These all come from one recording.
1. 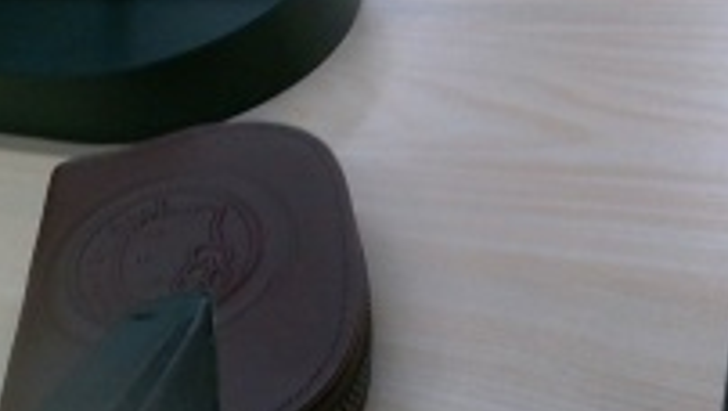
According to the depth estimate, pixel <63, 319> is 19 centimeters from the camera.
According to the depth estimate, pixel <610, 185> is 22 centimeters from the camera.
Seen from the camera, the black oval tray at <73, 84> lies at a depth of 27 centimeters.
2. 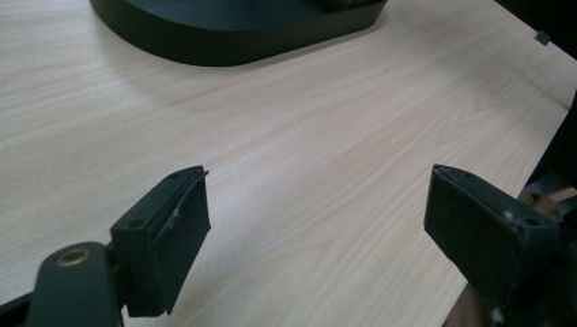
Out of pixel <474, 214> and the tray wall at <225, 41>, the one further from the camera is the tray wall at <225, 41>.
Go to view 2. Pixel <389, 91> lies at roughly 26 centimeters from the camera.
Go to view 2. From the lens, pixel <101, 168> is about 15 centimeters away.
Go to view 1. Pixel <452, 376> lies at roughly 19 centimeters from the camera.
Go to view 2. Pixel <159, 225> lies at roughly 7 centimeters from the camera.
